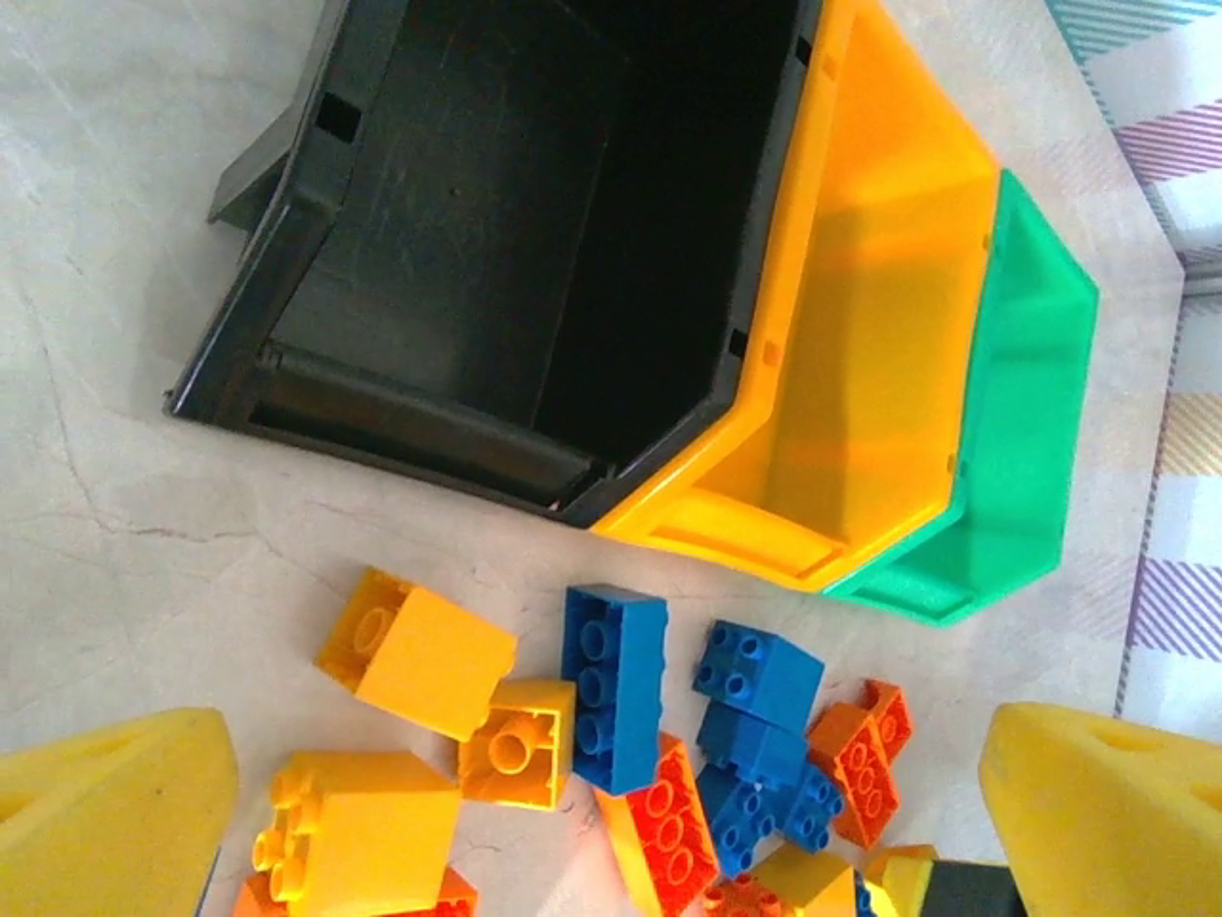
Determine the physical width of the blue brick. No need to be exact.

1 in

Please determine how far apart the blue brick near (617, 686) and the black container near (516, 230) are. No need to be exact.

6 in

